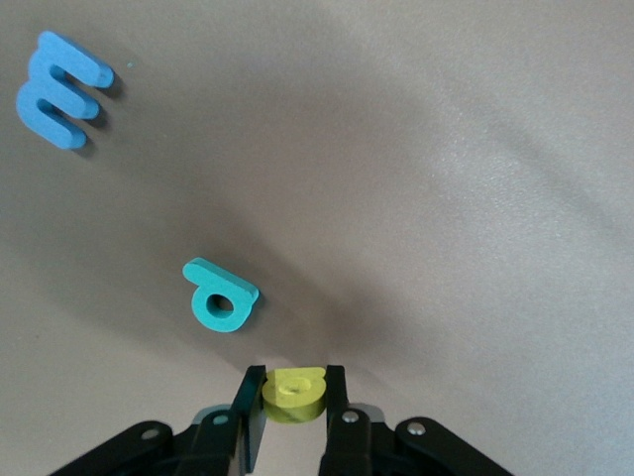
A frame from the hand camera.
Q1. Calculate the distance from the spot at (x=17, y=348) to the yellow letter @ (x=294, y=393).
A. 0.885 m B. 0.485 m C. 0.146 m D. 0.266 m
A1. C. 0.146 m

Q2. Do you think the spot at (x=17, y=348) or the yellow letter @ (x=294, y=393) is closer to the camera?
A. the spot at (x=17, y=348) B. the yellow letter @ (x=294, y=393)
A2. B. the yellow letter @ (x=294, y=393)

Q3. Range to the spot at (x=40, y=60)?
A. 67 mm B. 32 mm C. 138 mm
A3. C. 138 mm

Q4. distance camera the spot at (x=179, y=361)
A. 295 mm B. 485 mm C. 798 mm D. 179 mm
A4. D. 179 mm

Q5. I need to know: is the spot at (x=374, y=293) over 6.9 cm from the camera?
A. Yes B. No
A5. A. Yes

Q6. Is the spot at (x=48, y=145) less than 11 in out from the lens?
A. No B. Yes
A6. B. Yes

